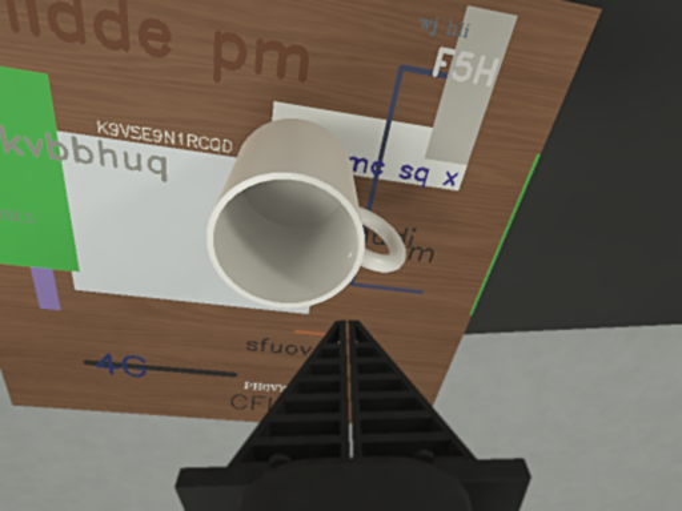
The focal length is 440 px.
- How far is the mug at [293, 218] from point [584, 12], in cm? A rough figure will do.
- It comes to 22 cm.
- If I drew a straight line from point [517, 286] to point [504, 8], how long would it be, in cm? A rough figure will do.
- Looks like 21 cm.
- Hey, which is nearer the camera, point [517, 286] or point [604, 1]?
- Point [604, 1], I think.
- Please compute the straight-line distance between point [380, 120] and point [0, 471]. [cm] A rough figure will do.
- My estimate is 221 cm.
- How much distance separates the camera from the mug at [293, 218], in cm? A rough figure will do.
- Depth: 32 cm.
- how much behind point [584, 12] is point [0, 471]
[cm] A rough figure will do.
- Approximately 148 cm.
- Depth reading at point [504, 8], in cm? A rough figure will do.
- Its depth is about 26 cm.
- Point [155, 309]: more than 80 cm from the lens or not? Return a boolean.
- false
